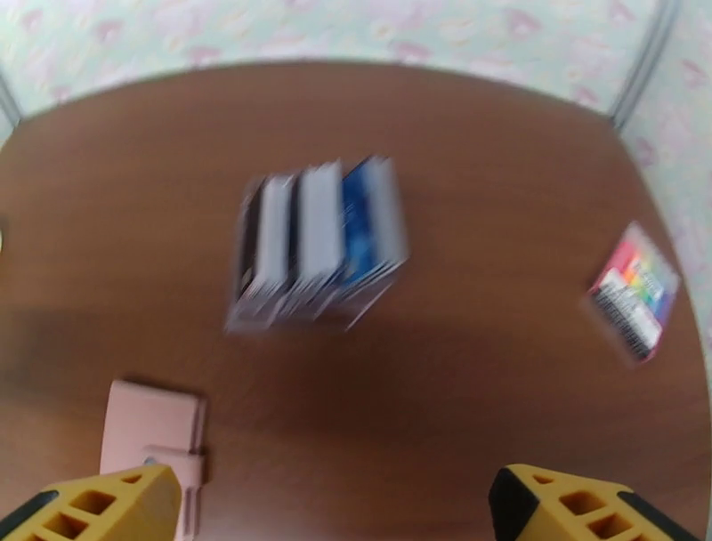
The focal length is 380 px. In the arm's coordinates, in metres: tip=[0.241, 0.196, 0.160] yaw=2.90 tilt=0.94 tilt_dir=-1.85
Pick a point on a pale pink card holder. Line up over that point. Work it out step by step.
Pale pink card holder: pixel (151, 425)
Spot straight below the gripper: (345, 473)
Error right in the image ≈ -0.141 m
Error up in the image ≈ 0.023 m
Image right, in the arm's axes = (cos(yaw), sin(yaw)) = (cos(2.90), sin(2.90)) = (-0.971, 0.239)
Image up, in the arm's axes = (-sin(yaw), cos(yaw)) = (-0.239, -0.971)
Move = error right · image right + error up · image up = -0.141 · (-0.971, 0.239) + 0.023 · (-0.239, -0.971) = (0.131, -0.056) m
New position = tip + move = (0.241, 0.196) + (0.131, -0.056) = (0.372, 0.140) m
Distance to move = √(0.131² + (-0.056)²) = 0.142 m
Lined up already (within 0.02 m)? 0.142 ≥ 0.02, so no
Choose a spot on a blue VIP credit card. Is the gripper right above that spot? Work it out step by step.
Blue VIP credit card: pixel (354, 192)
Spot straight below the gripper: (345, 473)
Error right in the image ≈ 0.005 m
Error up in the image ≈ 0.175 m
Image right, in the arm's axes = (cos(yaw), sin(yaw)) = (cos(2.90), sin(2.90)) = (-0.971, 0.239)
Image up, in the arm's axes = (-sin(yaw), cos(yaw)) = (-0.239, -0.971)
Move = error right · image right + error up · image up = 0.005 · (-0.971, 0.239) + 0.175 · (-0.239, -0.971) = (-0.047, -0.169) m
New position = tip + move = (0.241, 0.196) + (-0.047, -0.169) = (0.194, 0.027) m
Distance to move = √((-0.047)² + (-0.169)²) = 0.175 m
Lined up (within 0.02 m)? 0.175 ≥ 0.02, so no
